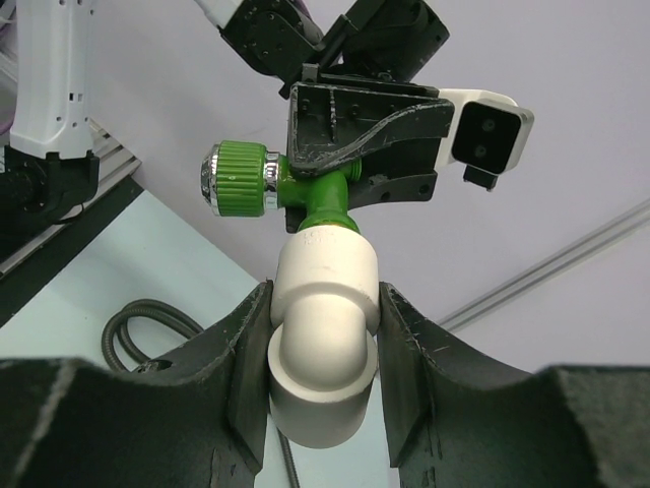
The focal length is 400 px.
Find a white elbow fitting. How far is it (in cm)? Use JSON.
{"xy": [326, 292], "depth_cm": 12.4}
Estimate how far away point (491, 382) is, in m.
0.062
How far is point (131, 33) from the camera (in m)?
0.652
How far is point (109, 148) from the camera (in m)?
0.721
